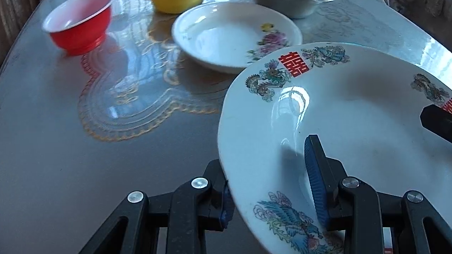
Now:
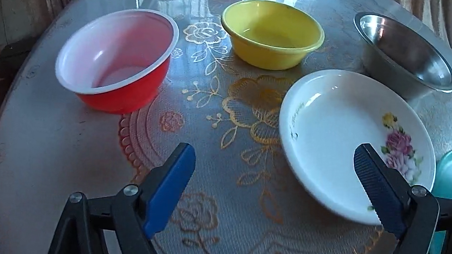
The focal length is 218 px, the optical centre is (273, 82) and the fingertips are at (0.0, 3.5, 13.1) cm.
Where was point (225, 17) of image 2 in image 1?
out of view
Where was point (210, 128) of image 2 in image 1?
[137, 47]
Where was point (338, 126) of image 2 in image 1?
[223, 32]
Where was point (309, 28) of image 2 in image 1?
out of view
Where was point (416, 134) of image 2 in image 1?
[288, 31]
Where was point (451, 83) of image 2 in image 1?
out of view
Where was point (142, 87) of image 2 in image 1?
[93, 28]
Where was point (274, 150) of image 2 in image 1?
[177, 50]
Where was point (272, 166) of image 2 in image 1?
[175, 57]
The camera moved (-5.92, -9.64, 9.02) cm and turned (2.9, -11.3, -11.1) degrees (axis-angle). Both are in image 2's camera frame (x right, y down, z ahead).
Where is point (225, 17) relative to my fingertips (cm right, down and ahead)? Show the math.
Match in image 1: out of view, so can't triangulate
Depth by eye ≈ 21.9 cm
Right of the camera ≈ -5.1 cm
Down from the camera ≈ -6.9 cm
Offset = (right, down, depth) - fingertips = (-5.1, -6.9, 21.9) - (0.0, 3.5, 13.1) = (-5.1, -10.4, 8.8) cm
Would closing now pinch that exact spot? no
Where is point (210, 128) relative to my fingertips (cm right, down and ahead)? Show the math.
Match in image 1: (137, 47)
Lens distortion: too large to triangulate
Depth by eye ≈ 17.0 cm
Right of the camera ≈ -5.1 cm
Down from the camera ≈ 3.7 cm
Offset = (right, down, depth) - fingertips = (-5.1, 3.7, 17.0) - (0.0, 3.5, 13.1) = (-5.1, 0.2, 3.9) cm
Would closing now pinch that exact spot? no
